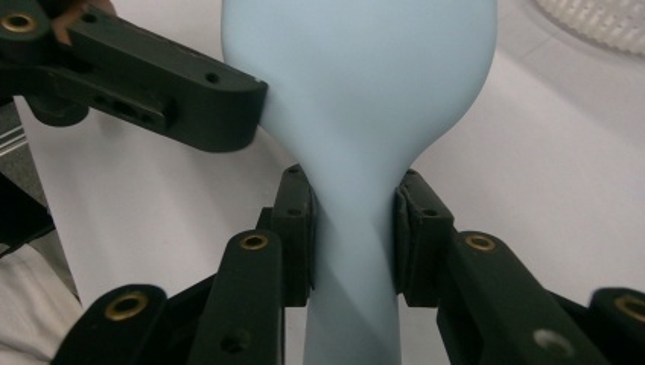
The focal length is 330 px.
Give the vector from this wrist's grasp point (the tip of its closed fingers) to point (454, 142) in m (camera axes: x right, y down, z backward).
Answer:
(0.062, -0.028, -0.064)

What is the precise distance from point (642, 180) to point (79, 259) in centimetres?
27.8

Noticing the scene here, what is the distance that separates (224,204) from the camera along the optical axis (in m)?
0.169

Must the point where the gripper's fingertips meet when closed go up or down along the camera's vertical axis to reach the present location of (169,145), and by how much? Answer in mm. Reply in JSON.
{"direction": "up", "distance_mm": 28}

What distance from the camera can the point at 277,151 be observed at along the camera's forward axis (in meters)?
0.182

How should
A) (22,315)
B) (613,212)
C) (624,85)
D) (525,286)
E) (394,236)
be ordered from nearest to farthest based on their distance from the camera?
(525,286) < (394,236) < (613,212) < (624,85) < (22,315)

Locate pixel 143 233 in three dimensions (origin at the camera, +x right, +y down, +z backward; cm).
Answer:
(-8.9, 2.6, -16.5)

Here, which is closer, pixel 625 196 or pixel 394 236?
pixel 394 236

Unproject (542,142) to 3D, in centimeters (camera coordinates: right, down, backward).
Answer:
(11.6, -2.1, -17.3)

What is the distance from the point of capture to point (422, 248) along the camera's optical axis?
0.250 feet

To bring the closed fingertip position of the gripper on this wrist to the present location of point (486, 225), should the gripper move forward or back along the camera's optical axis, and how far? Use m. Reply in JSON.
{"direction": "forward", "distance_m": 0.043}

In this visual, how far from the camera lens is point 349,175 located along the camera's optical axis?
8.5cm

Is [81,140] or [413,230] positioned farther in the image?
[81,140]

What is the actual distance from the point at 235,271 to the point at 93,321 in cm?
2.3

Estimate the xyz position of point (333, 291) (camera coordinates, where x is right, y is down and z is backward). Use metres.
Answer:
(0.003, 0.028, -0.084)

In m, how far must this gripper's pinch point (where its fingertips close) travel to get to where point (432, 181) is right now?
0.073

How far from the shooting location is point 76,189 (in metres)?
0.179

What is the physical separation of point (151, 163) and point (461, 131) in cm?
17.2

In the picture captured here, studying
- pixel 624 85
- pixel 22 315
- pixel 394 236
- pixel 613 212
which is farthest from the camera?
pixel 22 315

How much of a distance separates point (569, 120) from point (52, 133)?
0.298m

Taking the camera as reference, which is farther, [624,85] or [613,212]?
[624,85]

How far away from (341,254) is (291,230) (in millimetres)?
17

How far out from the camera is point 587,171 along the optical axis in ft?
0.537

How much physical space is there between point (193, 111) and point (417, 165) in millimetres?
130

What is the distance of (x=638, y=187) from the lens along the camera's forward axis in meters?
0.158

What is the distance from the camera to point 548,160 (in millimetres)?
168

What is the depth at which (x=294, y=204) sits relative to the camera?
81 mm
